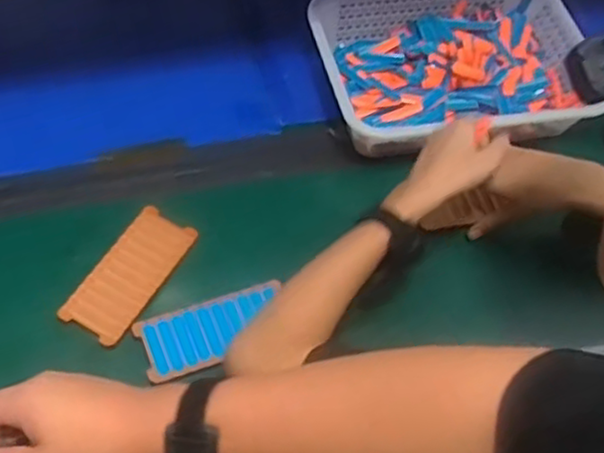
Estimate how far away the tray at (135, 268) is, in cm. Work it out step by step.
Edges: (172, 221), (86, 329)
Physical span ≈ 16.1 cm
Apparent span = √((172 - 86)² + (329 - 221)²) = 138 px
Focal length ≈ 690 px
Distance = focal length · physical span / apparent span = 690 · 16.1 / 138 = 80.5 cm
